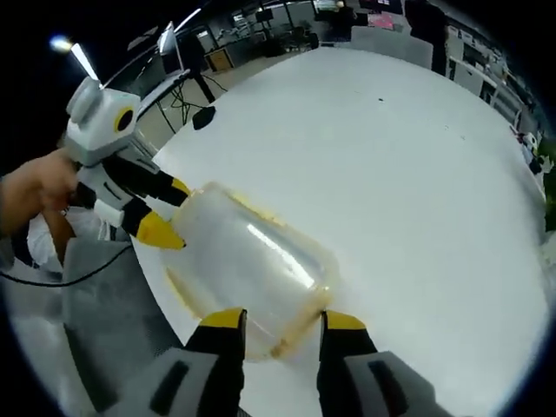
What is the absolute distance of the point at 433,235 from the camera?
0.169m

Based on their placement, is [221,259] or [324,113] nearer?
[221,259]

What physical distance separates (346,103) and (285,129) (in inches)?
6.07

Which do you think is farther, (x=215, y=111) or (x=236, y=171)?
(x=215, y=111)

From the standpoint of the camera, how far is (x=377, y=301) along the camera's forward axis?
16.2cm

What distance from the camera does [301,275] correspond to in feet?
0.633

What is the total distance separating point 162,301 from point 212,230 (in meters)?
0.149

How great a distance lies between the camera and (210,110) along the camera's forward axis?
42.2 cm

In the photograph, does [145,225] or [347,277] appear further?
[347,277]

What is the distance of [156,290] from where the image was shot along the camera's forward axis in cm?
24.1

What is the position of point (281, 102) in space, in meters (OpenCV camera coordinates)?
(0.008, -0.283, 0.373)

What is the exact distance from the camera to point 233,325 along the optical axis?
0.079 m

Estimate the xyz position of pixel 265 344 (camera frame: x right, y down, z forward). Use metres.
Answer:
(-0.015, 0.137, 0.170)

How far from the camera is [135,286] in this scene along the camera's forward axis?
0.837ft

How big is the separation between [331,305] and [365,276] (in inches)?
1.90

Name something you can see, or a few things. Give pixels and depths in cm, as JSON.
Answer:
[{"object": "container", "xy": [252, 260], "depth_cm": 21.5}]

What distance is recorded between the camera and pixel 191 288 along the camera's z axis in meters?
0.218

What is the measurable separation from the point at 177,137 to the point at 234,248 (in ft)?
1.453
